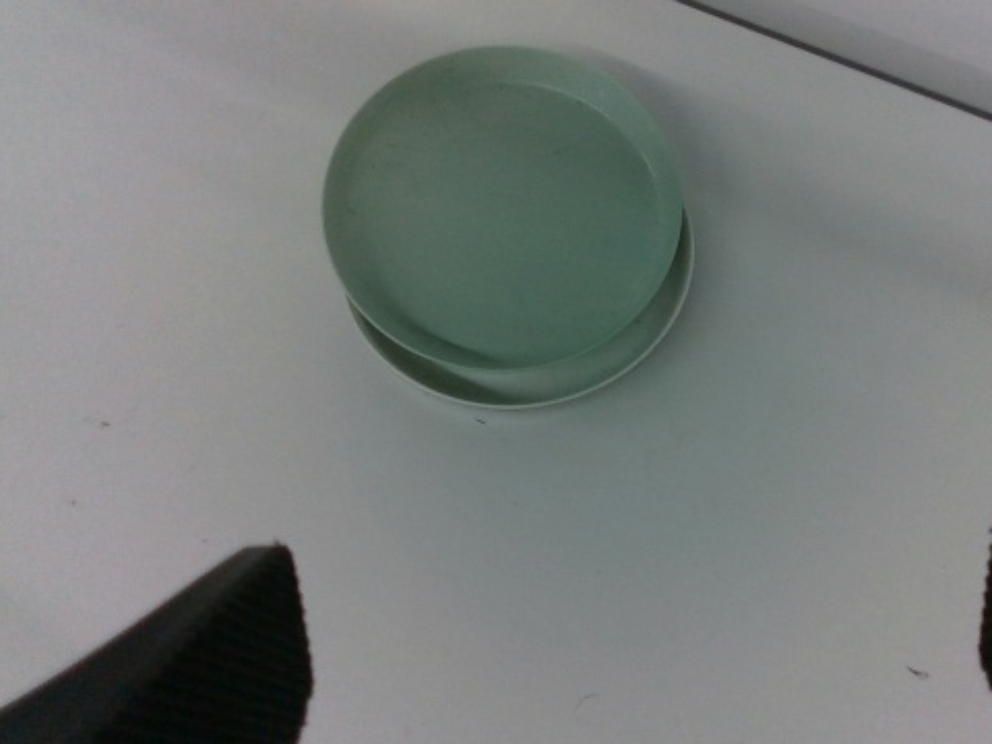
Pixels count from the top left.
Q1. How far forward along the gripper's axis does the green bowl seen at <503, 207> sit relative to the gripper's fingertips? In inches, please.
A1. Approximately 16.5 in

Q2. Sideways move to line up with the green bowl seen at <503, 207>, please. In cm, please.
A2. Left 6.6 cm

